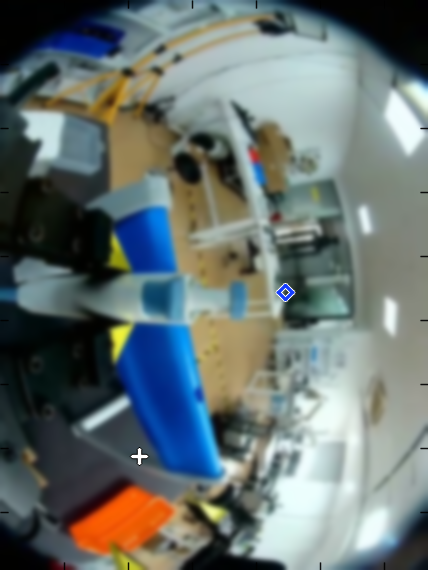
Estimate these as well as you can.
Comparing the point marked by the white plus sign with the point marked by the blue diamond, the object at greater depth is the point marked by the blue diamond.
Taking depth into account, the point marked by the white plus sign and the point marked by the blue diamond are 5.7 m apart.
